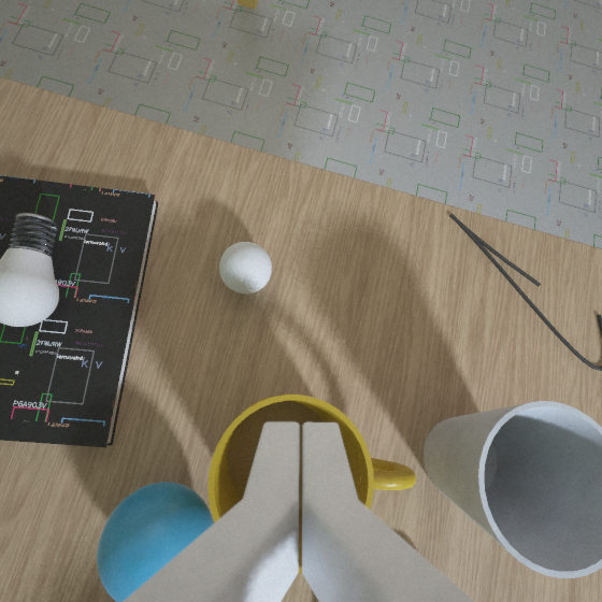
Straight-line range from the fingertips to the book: 23.5 cm.
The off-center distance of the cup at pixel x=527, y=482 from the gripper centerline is 15.6 cm to the right.
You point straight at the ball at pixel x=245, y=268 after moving 4.0 cm to the left and 1.4 cm up.
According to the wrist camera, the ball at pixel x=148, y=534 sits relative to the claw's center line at 10.9 cm down.
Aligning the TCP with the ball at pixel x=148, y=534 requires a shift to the left.
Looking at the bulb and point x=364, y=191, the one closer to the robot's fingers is the bulb.
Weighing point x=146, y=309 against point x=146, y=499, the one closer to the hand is point x=146, y=499.
